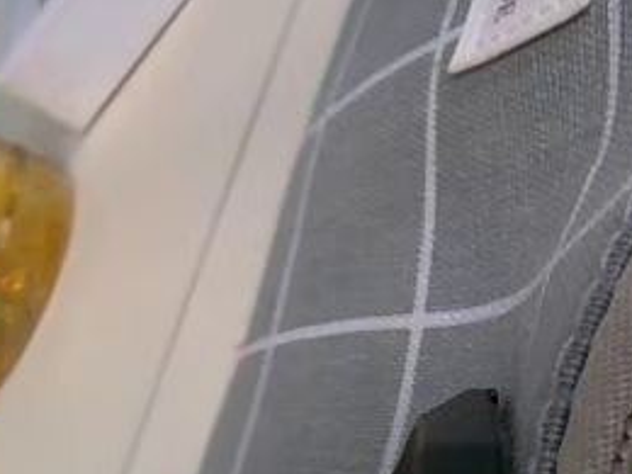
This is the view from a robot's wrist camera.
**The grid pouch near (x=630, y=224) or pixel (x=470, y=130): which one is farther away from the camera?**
pixel (x=470, y=130)

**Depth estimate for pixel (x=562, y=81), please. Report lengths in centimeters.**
11.1

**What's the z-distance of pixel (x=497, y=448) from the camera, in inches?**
3.0

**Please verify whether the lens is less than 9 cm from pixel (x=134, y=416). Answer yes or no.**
no

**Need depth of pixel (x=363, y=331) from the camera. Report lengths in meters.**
0.130

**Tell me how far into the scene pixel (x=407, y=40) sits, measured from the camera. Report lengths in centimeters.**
15.3

